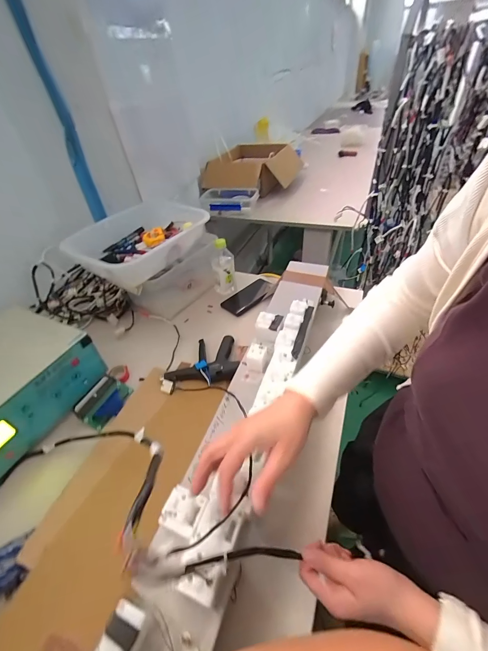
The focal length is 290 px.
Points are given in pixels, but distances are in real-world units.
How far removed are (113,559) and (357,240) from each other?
1.250m

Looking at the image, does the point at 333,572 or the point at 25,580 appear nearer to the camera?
the point at 333,572

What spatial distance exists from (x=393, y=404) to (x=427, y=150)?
2.920 ft

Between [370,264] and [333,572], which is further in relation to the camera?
[370,264]

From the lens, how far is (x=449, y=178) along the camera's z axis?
0.900 meters

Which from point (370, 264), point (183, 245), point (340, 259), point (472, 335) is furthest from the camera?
point (340, 259)

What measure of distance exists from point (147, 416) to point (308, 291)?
0.473 metres

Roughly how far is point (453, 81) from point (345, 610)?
1197 mm

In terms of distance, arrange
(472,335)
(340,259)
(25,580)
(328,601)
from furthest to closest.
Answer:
(340,259), (25,580), (328,601), (472,335)

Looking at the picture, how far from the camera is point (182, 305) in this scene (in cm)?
88.3

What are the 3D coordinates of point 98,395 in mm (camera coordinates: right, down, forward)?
(-305, 146, 603)

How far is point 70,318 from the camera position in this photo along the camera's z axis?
2.668 feet

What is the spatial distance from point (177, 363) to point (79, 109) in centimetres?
76.7

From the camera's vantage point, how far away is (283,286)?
29.27 inches

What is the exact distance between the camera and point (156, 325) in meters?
0.793

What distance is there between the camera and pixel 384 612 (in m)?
0.293

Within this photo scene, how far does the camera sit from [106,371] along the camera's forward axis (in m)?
0.663

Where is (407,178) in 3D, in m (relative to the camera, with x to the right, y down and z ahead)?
(0.563, -0.507, 0.990)

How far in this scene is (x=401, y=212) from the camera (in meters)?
1.066

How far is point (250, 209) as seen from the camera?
134.4 centimetres

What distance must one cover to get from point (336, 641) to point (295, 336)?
40.6 centimetres

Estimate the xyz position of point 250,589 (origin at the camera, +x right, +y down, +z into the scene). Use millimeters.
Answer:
(8, 342, 373)

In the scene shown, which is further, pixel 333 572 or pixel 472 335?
pixel 333 572
